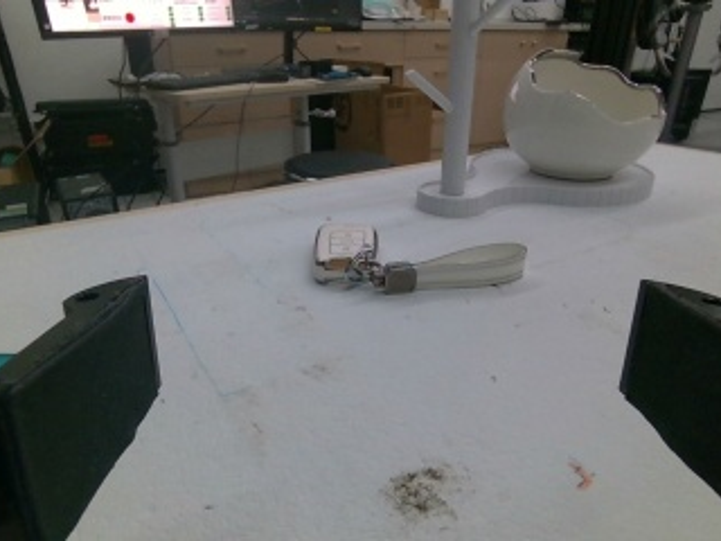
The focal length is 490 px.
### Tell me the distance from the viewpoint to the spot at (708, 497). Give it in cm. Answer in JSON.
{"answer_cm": 16}

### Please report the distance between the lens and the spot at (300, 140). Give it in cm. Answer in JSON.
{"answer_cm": 201}

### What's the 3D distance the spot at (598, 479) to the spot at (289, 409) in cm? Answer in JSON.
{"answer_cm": 11}

